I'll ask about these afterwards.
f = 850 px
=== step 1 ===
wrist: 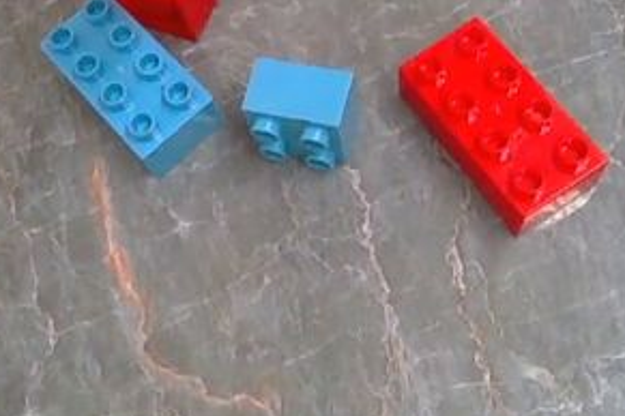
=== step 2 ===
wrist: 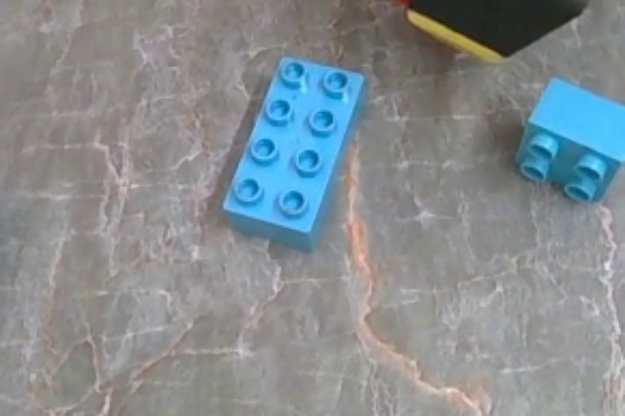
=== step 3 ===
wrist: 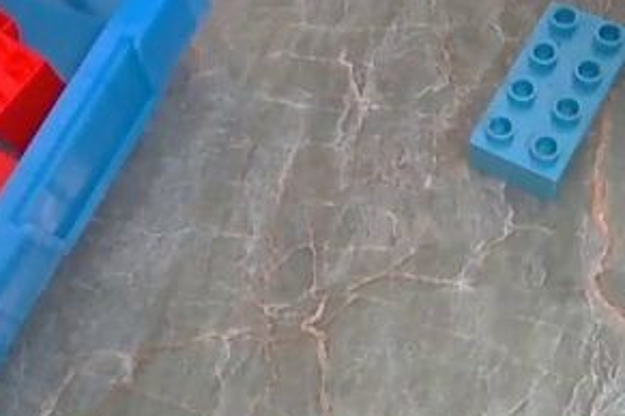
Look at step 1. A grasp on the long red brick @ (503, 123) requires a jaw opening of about 1.4 inches.
